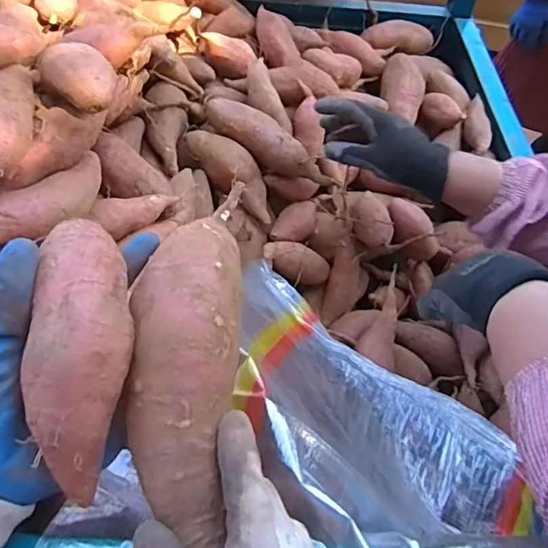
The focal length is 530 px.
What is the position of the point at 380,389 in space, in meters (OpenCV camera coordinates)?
(0.119, 0.127, 0.630)

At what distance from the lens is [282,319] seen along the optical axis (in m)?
0.60

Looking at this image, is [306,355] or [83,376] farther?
[306,355]

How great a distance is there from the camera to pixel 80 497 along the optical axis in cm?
28.3

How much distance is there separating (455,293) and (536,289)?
0.242ft

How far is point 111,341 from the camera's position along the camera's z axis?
27.0 centimetres

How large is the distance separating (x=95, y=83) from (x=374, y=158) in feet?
1.02

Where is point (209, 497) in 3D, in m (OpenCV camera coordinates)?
(-0.033, 0.110, 0.280)

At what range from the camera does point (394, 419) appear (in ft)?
2.01

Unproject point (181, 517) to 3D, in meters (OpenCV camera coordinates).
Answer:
(-0.046, 0.119, 0.276)

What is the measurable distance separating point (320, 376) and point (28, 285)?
1.219ft

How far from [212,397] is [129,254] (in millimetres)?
103

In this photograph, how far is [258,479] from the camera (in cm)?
27.3

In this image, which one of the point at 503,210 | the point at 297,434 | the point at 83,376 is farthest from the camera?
the point at 503,210

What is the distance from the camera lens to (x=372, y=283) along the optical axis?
78.7 centimetres

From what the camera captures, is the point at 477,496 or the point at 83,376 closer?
the point at 83,376

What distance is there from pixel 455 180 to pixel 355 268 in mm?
185

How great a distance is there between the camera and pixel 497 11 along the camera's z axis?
2164 mm

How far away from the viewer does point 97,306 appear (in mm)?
266

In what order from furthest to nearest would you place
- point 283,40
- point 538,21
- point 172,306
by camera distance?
point 538,21, point 283,40, point 172,306

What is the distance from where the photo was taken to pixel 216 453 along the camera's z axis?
28.2cm

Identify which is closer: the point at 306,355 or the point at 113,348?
the point at 113,348
